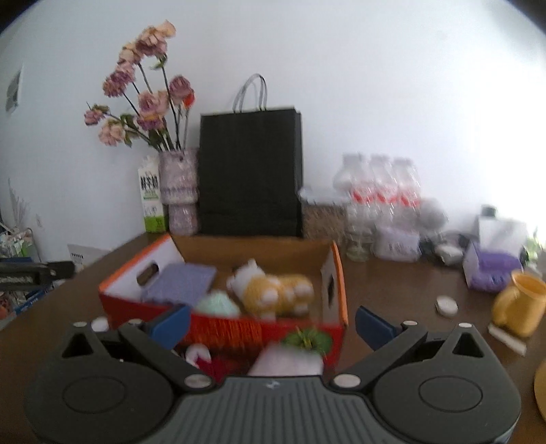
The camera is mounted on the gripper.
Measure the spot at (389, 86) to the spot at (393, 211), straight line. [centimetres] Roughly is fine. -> around 33 centimetres
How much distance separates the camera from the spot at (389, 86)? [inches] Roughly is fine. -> around 20 inches
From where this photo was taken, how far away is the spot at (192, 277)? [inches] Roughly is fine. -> around 16 inches
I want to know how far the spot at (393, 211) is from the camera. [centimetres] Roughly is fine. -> around 58 centimetres
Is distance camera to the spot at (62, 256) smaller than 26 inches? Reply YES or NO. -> NO
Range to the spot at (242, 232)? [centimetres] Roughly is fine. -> around 64 centimetres
